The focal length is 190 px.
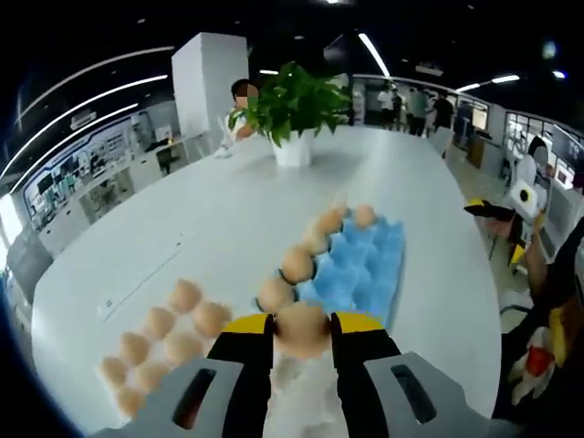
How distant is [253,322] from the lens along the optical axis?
9.6cm

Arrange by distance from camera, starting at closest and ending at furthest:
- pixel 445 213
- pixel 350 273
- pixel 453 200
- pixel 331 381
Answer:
pixel 331 381 < pixel 350 273 < pixel 445 213 < pixel 453 200

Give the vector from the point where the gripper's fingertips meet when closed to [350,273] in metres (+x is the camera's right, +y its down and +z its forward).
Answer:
(0.065, 0.009, 0.095)

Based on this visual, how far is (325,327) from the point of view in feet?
0.33

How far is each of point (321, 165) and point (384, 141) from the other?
524mm

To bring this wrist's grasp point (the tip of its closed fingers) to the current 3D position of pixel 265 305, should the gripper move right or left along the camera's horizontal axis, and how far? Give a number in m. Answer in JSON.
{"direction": "left", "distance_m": 0.031}

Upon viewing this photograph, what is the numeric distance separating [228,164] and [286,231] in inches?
19.80

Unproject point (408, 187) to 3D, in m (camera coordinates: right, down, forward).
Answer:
(0.298, -0.096, 0.457)

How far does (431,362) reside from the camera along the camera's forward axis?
135mm

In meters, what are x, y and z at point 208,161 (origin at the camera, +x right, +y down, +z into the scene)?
(-0.412, -0.281, 0.790)

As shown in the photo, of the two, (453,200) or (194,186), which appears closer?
(453,200)

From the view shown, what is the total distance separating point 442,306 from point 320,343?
8.25 inches

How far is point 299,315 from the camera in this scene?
0.10 meters

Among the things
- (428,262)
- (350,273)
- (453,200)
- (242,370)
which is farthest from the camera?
(453,200)

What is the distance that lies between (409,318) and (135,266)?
479mm

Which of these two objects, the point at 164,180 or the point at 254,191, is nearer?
the point at 254,191

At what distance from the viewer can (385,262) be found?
9.01 inches

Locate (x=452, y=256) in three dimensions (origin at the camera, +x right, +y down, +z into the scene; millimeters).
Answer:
(267, 58, 253)

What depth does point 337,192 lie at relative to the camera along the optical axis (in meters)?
0.45

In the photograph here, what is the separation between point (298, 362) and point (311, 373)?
0.02 m

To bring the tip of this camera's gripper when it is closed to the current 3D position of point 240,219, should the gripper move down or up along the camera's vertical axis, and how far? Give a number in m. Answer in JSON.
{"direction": "up", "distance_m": 0.058}

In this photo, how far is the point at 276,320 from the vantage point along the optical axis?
0.342 ft

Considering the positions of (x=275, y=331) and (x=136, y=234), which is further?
(x=136, y=234)

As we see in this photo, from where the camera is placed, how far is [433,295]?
8.16 inches

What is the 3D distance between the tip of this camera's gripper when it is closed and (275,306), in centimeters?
6.9

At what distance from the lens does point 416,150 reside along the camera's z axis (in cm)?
78.1

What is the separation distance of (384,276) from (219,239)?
283mm
